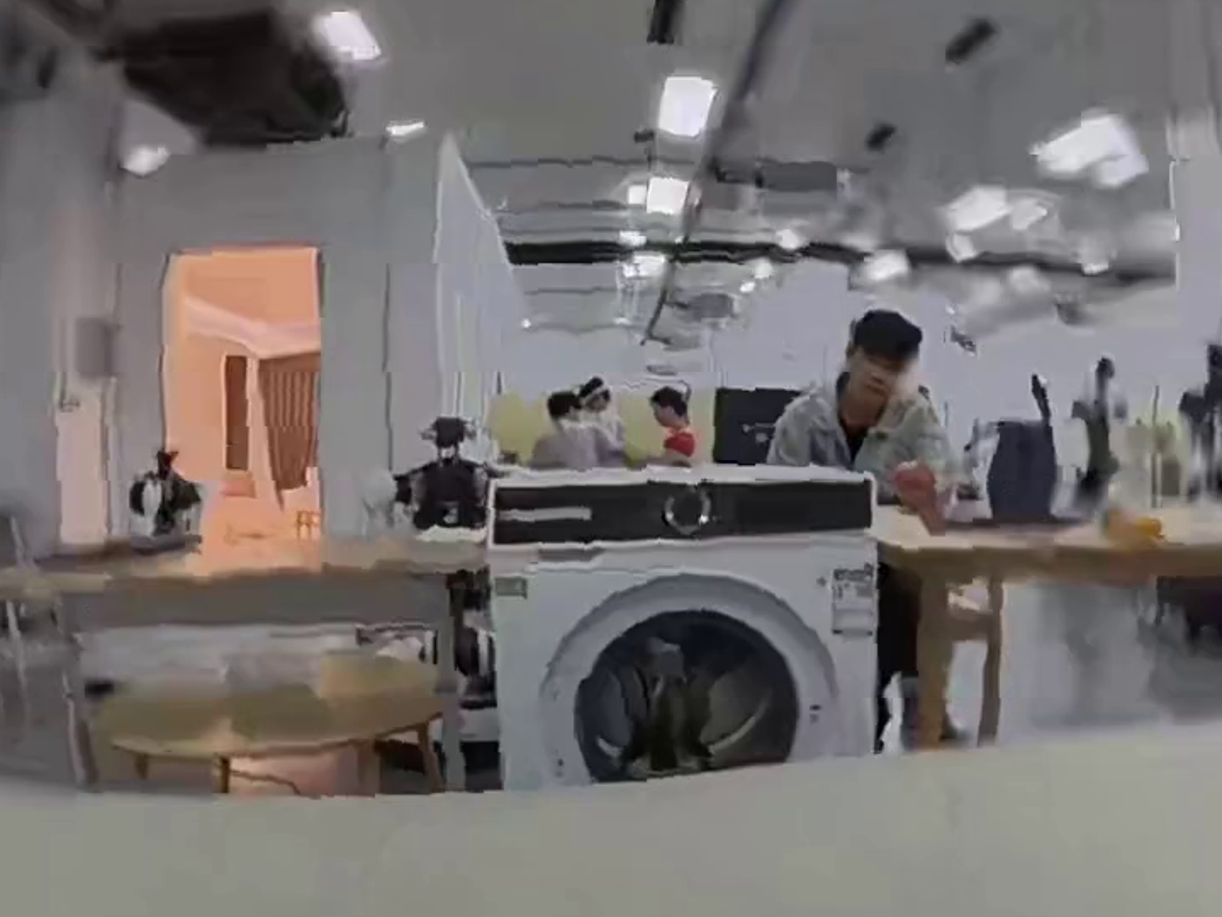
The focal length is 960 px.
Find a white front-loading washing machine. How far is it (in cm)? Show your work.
Position in the image: (674, 620)
Endpoints: (493, 631), (876, 622)
Size in the image = √((876 − 493)² + (631 − 622)²) = 383 px
True size ≈ 57.9 cm
Depth = focal length × true size / size in the image = 960 × 57.9 / 383 = 145.1 cm
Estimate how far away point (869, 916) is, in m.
0.633
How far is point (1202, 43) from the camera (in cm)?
531.5
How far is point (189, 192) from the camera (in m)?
5.740
